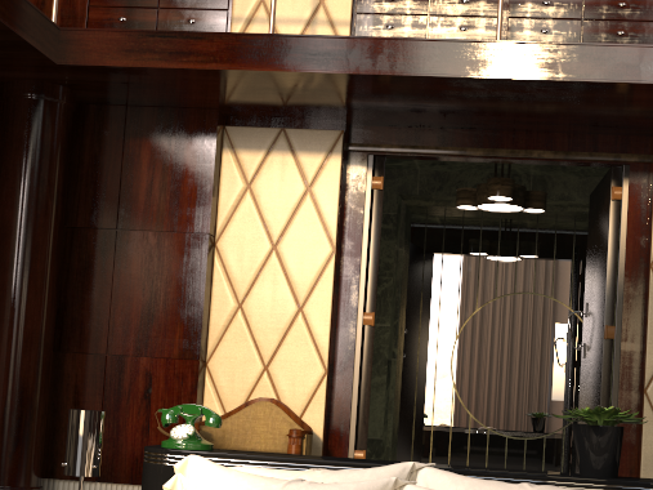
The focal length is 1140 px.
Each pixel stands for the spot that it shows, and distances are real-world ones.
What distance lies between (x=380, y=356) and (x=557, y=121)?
221 centimetres

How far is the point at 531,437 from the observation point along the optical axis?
7.12m

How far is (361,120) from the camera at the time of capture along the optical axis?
5.64m

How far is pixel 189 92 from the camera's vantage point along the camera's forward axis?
5.37 meters

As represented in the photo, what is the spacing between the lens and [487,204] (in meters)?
6.25

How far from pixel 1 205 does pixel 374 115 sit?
1775mm

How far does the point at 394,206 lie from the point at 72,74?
99.2 inches

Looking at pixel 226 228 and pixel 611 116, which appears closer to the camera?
pixel 611 116

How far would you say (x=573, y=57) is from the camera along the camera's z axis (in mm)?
4731

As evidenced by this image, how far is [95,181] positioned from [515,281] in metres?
2.88

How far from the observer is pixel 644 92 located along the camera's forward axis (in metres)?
4.78

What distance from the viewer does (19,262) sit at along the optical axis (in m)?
5.28

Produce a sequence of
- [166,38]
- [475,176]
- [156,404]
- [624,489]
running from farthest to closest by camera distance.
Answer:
1. [475,176]
2. [156,404]
3. [166,38]
4. [624,489]

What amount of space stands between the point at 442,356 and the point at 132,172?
8.43ft

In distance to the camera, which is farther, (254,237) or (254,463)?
(254,237)

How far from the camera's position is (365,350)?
5.61 meters

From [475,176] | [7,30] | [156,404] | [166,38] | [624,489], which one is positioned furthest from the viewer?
[475,176]

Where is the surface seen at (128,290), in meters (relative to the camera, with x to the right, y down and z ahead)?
(-0.95, 0.22, 5.57)

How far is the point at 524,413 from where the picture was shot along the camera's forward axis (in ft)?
23.4

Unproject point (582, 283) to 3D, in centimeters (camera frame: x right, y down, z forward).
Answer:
(163, 24, 720)

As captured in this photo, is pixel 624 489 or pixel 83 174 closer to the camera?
pixel 624 489

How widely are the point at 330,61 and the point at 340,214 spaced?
37.9 inches

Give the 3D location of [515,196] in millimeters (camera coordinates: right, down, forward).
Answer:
(1032, -263, 6202)
